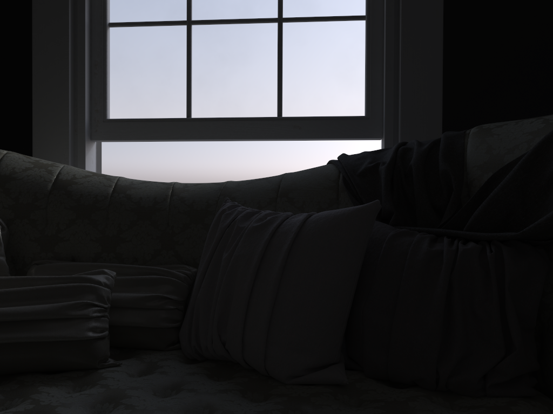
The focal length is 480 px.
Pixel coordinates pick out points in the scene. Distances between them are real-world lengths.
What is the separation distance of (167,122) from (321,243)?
52.0 inches

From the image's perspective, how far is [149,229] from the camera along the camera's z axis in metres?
1.59

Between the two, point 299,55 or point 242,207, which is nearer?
point 242,207

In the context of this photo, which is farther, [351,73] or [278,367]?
[351,73]

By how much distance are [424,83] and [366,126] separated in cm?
30

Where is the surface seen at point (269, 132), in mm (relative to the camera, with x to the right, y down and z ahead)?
(-33, -387, 2195)

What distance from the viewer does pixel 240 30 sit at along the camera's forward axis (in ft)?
7.31

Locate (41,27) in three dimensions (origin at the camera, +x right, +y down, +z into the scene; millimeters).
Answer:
(-1075, -867, 2194)

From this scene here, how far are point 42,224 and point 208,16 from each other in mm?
1236

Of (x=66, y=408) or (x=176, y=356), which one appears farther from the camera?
(x=176, y=356)

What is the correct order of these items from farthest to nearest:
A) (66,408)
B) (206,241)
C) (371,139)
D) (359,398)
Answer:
(371,139)
(206,241)
(359,398)
(66,408)

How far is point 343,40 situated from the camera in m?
2.19

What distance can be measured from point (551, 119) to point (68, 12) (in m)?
2.02

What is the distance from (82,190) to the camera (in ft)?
5.48

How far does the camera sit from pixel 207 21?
2234 millimetres

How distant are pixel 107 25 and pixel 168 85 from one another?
16.1 inches

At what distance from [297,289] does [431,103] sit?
1.28 m

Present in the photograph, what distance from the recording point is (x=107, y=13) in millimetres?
2263

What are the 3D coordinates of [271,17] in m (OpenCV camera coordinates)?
(-0.02, -0.92, 2.21)

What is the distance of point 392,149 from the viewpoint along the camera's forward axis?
1.58 meters

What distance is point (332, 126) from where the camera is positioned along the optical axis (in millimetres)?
2171

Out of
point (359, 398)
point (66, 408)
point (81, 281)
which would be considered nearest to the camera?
point (66, 408)

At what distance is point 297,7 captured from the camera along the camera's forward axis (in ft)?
7.23
